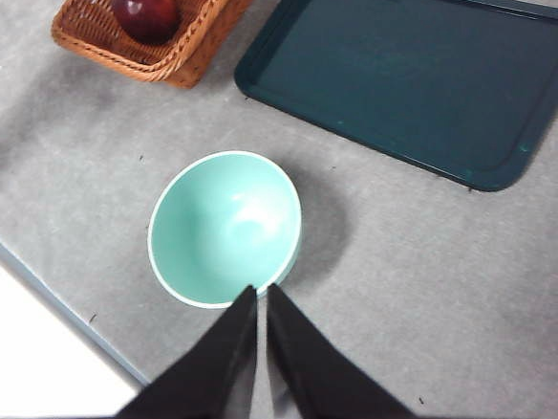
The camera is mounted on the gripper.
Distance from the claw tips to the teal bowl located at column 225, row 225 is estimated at 25 centimetres.
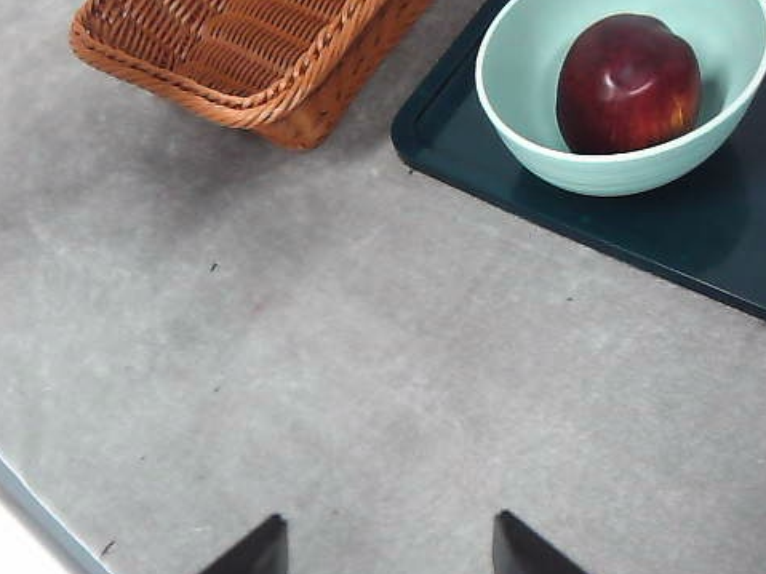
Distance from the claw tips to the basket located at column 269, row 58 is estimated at 40 centimetres.
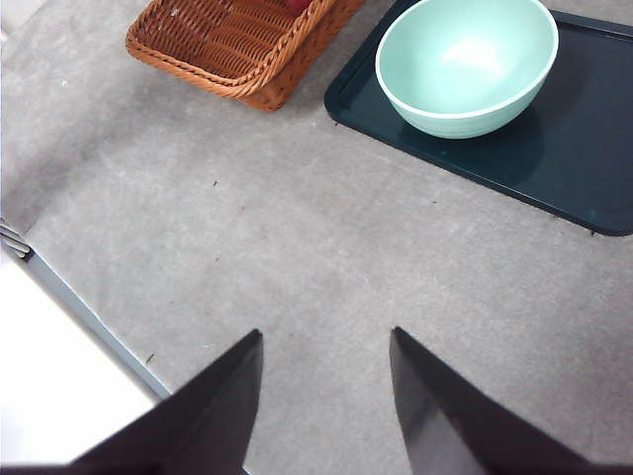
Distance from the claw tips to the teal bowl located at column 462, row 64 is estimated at 31 centimetres.
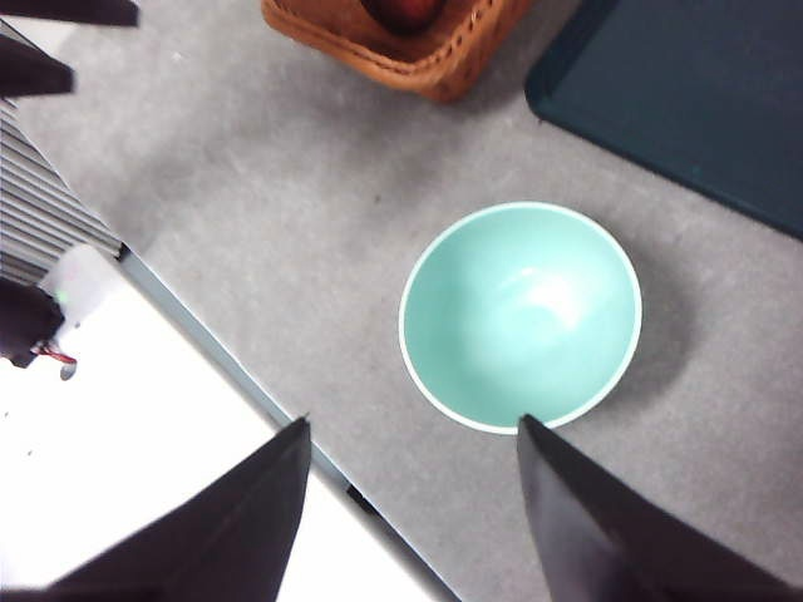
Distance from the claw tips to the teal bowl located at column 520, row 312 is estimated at 22 centimetres.
